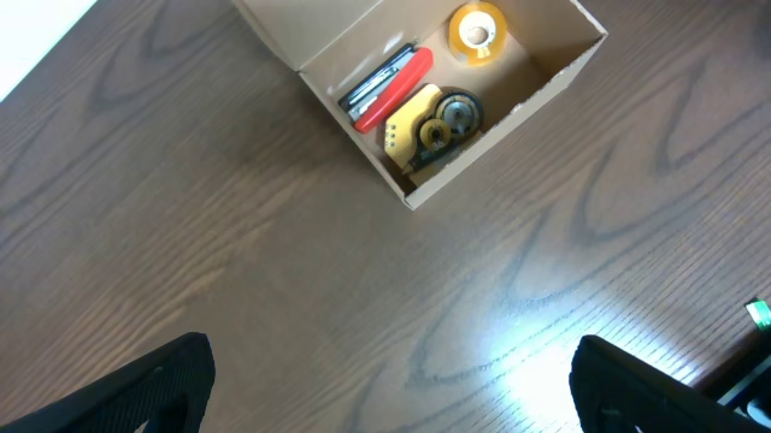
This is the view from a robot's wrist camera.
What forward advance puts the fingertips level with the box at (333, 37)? 26.7 centimetres
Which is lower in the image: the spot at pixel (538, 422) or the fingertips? the spot at pixel (538, 422)
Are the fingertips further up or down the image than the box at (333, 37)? down
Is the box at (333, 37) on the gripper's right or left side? left
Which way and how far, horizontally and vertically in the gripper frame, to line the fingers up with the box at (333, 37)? left 4.3 centimetres, up 6.4 centimetres
